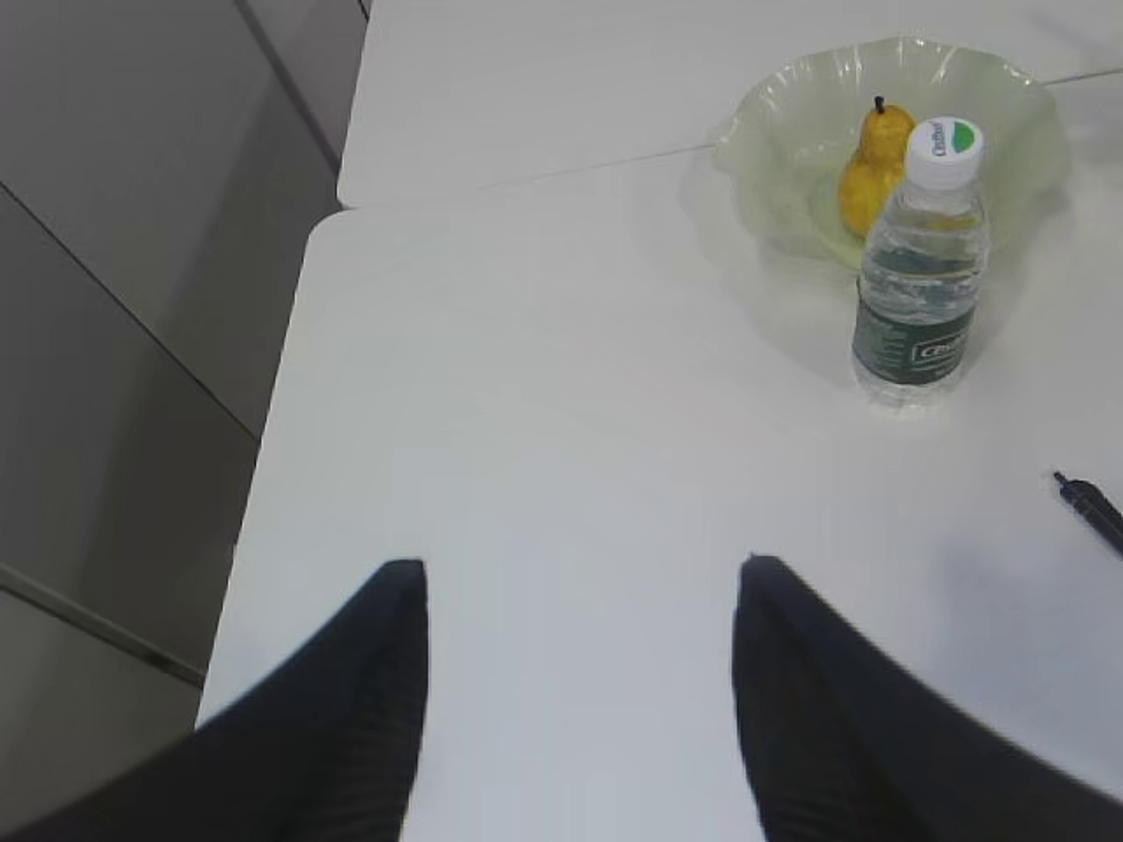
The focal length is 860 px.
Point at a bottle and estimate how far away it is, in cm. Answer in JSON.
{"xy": [930, 237], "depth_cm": 41.3}
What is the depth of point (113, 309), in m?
1.077
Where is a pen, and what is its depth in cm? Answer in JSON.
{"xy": [1081, 495], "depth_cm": 45.1}
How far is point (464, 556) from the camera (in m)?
0.518
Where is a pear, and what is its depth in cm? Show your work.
Location: (874, 171)
Endpoints: (849, 231), (900, 109)
Apparent span = sqrt((900 - 849)^2 + (231 - 109)^2) = 132 px
Physical span ≈ 8.1 cm
Depth = focal length * physical span / apparent span = 860 * 8.1 / 132 = 52.8 cm
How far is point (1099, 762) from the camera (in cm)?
38.8
